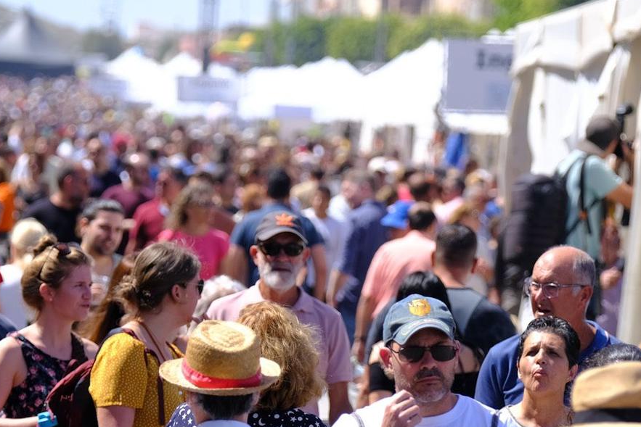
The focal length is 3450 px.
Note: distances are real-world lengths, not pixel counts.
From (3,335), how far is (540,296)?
223 centimetres

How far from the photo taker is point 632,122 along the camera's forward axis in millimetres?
24857

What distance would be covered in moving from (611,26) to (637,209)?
387 cm

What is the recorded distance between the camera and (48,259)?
42.1 ft

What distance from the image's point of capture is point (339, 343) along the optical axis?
52.6 feet

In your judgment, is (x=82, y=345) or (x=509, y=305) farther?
(x=509, y=305)

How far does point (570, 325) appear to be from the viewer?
1335cm

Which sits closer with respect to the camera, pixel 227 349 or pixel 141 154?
pixel 227 349

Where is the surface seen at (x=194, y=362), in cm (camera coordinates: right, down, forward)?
(-35, 41, 947)

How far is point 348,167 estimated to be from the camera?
170 feet

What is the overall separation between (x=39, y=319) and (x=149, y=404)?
147cm

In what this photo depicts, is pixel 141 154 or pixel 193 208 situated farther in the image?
pixel 141 154

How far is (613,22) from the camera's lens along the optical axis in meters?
25.2

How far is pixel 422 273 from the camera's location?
15.7m

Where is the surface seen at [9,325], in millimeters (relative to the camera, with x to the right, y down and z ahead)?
(-1299, 467, 14434)

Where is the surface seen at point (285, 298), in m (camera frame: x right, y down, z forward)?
(-0.16, 0.39, 15.81)

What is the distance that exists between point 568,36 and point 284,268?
1434cm

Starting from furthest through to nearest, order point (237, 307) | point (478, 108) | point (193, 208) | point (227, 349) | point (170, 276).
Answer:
point (478, 108)
point (193, 208)
point (237, 307)
point (170, 276)
point (227, 349)

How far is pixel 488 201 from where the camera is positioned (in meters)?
33.9

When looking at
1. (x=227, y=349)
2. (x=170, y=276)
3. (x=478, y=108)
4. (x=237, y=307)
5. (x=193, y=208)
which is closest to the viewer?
(x=227, y=349)

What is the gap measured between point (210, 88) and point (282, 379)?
220 ft

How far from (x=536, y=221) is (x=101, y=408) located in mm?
10461

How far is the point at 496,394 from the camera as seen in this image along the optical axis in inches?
522
